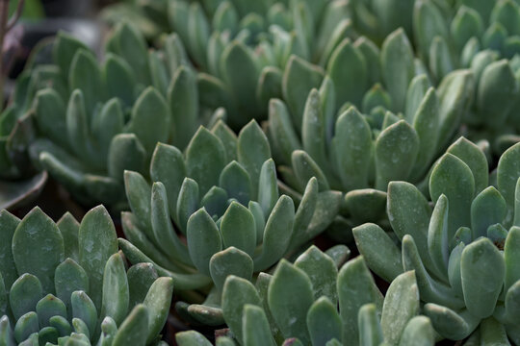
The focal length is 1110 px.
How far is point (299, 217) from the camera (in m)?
0.47
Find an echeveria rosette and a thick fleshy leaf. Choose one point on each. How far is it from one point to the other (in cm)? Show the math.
Echeveria rosette: at (218, 214), depth ≈ 48.6 cm
Thick fleshy leaf: at (96, 248), depth ≈ 45.7 cm
Difference across the image ≈ 5.1 cm
Depth difference = 48.6 − 45.7 = 2.9 cm
Straight-line distance = √(difference across the image² + depth difference²) = √(5.1² + 2.9²) = 5.9 cm
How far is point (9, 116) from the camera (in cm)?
56.2
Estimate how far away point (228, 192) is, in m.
0.49
